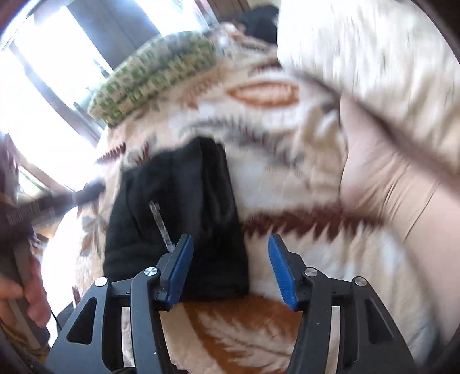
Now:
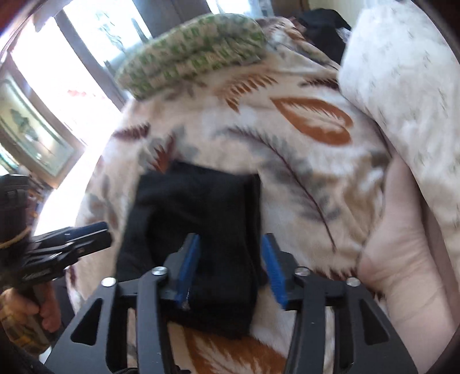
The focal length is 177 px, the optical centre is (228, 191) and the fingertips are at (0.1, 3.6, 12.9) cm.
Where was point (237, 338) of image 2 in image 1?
[239, 298]
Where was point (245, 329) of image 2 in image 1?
[245, 290]
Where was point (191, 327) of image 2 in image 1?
[192, 301]
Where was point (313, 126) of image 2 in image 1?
[264, 100]
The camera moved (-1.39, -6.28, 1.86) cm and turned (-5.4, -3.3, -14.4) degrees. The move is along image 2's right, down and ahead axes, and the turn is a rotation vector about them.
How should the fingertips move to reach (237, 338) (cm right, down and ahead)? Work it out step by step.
In image 1: (239, 298)
Lens distortion: too large to triangulate
Depth by eye ≈ 12.9 cm
Right of the camera ≈ 0.8 cm
Down from the camera ≈ 14.3 cm
From the fingertips = (right, down, depth) − fingertips = (0.8, 14.3, 12.9) − (0.1, 3.6, 12.9) = (0.7, 10.7, 0.0) cm
Is that point where the fingertips would close? no
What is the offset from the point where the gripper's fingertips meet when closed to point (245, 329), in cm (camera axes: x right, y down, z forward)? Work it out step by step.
In image 1: (245, 290)
Lens distortion: too large to triangulate
Depth by eye ≈ 13.3 cm
Right of the camera ≈ 1.6 cm
Down from the camera ≈ 13.4 cm
From the fingertips = (right, down, depth) − fingertips = (1.6, 13.4, 13.3) − (0.1, 3.6, 12.9) = (1.5, 9.8, 0.4) cm
Is that point where the fingertips would close? no
